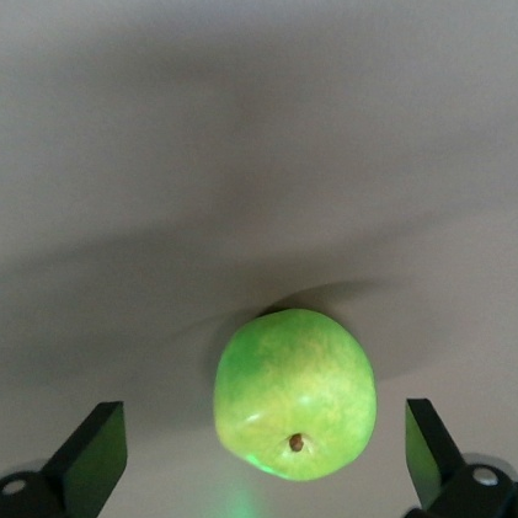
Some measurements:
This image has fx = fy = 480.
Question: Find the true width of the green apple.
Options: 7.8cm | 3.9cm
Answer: 7.8cm

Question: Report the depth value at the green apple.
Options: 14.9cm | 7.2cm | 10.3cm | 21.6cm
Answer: 21.6cm

